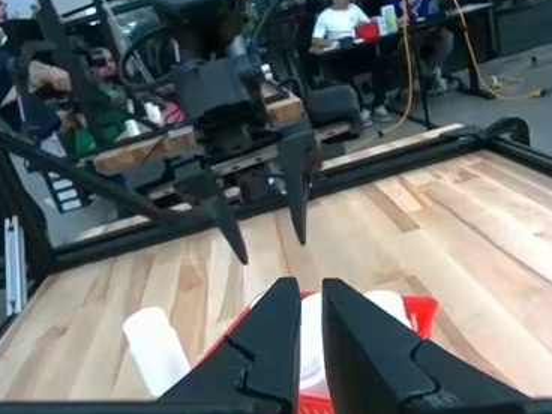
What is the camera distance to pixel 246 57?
335 millimetres

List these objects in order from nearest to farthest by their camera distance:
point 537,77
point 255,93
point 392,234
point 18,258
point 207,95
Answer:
1. point 207,95
2. point 255,93
3. point 392,234
4. point 18,258
5. point 537,77

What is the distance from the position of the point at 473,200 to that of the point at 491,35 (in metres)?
5.09

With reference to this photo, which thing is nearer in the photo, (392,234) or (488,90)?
(392,234)

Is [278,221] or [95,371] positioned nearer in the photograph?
[95,371]

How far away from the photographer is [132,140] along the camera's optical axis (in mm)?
1898

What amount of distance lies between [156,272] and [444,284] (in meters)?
0.39

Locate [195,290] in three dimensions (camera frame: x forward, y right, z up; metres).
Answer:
(0.592, -0.097, -0.101)

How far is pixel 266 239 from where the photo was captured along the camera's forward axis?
0.68 metres

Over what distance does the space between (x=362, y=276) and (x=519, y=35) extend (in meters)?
5.54

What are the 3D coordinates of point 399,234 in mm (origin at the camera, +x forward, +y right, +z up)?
(582, 147, -33)

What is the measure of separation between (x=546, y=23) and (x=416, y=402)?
6.10 m

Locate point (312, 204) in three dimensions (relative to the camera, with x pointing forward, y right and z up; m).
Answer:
(0.761, 0.057, 0.003)

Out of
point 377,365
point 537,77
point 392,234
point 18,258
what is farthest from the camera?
point 537,77

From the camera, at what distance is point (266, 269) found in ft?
1.95

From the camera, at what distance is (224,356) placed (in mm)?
70

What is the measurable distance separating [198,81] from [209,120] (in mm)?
33

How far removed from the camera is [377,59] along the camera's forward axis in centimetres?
471.9

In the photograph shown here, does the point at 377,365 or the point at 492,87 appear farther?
the point at 492,87

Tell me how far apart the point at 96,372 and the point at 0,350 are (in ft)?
0.59

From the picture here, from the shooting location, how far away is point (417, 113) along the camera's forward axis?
15.754 feet

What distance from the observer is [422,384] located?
0.06 meters

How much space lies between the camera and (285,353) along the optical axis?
7.0cm
